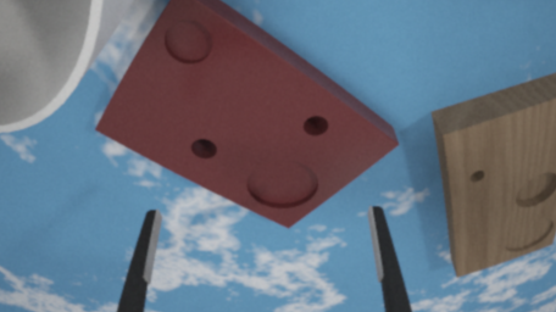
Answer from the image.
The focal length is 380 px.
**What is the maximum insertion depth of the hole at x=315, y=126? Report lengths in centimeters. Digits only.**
1.2

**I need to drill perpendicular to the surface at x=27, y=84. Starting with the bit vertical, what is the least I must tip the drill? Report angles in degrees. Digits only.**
88

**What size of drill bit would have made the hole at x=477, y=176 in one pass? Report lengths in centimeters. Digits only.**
0.9

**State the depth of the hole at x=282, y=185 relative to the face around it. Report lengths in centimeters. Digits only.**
0.4

